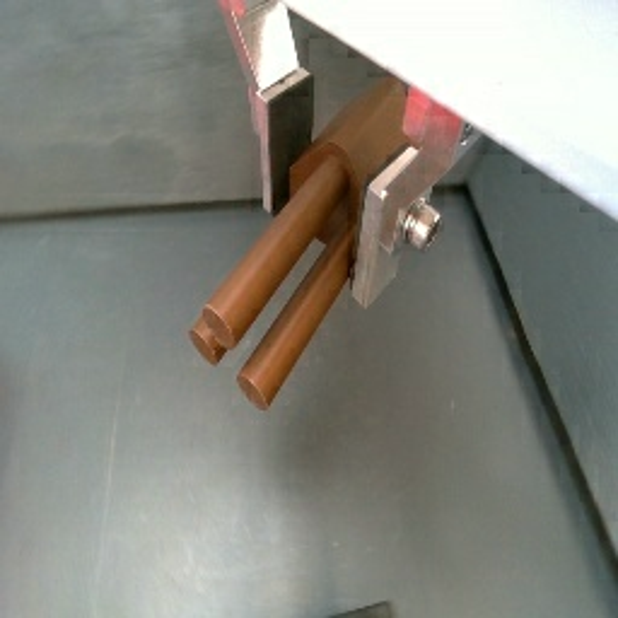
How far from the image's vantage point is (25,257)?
0.858 feet

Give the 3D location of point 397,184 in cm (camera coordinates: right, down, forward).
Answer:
(2.8, -2.8, 11.1)

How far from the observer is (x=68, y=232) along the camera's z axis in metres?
0.272

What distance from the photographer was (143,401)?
8.58 inches

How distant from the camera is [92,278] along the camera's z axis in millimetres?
255

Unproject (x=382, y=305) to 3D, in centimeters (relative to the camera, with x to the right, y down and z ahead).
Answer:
(5.4, -0.3, 25.2)

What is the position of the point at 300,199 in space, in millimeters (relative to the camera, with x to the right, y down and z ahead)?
(0, -28, 127)

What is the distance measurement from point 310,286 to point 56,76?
0.781ft

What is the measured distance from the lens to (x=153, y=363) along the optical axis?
0.229 metres

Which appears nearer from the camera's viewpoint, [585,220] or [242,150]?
[585,220]

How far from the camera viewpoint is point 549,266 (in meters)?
0.234

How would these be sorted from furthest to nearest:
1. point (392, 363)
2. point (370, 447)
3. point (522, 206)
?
point (522, 206), point (392, 363), point (370, 447)

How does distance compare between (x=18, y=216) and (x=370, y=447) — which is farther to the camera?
(x=18, y=216)

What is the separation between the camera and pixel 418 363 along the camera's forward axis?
0.234 m

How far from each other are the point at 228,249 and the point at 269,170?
0.438 ft

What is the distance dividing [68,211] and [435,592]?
296 mm

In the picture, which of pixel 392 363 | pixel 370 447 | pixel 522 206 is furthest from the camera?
pixel 522 206

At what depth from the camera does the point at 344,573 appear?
7.20 inches

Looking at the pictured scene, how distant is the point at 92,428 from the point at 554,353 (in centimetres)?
26.6

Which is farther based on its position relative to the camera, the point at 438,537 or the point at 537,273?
the point at 537,273

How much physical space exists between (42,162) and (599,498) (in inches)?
14.66

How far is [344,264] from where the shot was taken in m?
0.137
